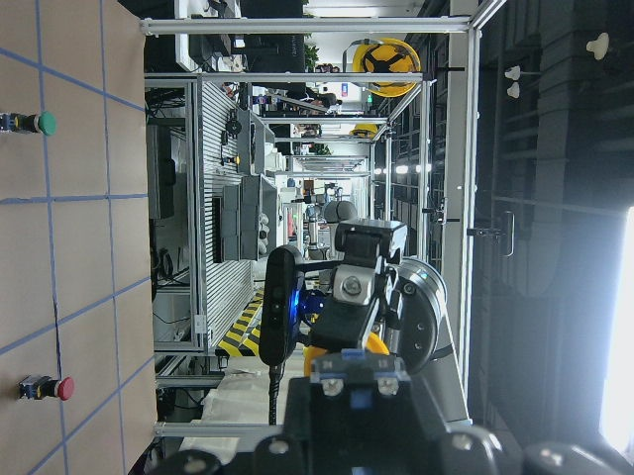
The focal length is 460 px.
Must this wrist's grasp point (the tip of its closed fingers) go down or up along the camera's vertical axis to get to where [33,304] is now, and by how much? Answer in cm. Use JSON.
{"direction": "down", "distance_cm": 5.8}

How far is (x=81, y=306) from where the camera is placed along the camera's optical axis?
3.203ft

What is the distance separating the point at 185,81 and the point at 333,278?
1.822 meters

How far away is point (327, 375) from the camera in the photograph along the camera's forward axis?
0.436ft

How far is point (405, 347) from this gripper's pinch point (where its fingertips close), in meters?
0.148

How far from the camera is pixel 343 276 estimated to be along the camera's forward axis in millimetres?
240

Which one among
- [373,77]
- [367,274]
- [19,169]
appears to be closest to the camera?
[367,274]

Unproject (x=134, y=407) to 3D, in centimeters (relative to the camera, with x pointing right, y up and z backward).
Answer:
(-50.2, -45.5, -124.2)

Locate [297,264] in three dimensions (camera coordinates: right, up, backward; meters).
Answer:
(-0.016, -0.019, -0.340)

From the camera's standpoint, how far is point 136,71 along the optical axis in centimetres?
124.2

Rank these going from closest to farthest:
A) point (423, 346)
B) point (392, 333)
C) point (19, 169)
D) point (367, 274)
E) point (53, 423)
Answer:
point (367, 274), point (392, 333), point (423, 346), point (19, 169), point (53, 423)

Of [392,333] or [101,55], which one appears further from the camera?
[101,55]

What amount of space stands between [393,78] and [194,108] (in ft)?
2.633

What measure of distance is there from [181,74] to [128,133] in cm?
78.2

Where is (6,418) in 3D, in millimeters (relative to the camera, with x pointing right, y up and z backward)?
(-513, -293, -748)

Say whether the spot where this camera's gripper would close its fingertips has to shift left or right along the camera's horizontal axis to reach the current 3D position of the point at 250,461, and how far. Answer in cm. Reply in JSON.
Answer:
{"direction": "left", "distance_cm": 3.0}

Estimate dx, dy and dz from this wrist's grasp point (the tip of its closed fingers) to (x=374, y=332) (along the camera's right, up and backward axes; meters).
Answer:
(0.018, 0.006, -0.096)

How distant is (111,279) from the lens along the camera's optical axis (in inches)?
43.60

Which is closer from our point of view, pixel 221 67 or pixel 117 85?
pixel 117 85

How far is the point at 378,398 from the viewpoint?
129 millimetres

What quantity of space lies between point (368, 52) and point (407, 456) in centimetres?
193.3

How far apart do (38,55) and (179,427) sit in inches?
42.14

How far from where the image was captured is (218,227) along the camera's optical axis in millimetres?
2152

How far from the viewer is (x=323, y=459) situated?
0.128 meters

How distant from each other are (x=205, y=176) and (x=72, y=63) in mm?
1019

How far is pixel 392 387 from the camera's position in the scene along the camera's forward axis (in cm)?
12.9

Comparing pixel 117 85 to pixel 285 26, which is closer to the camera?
pixel 117 85
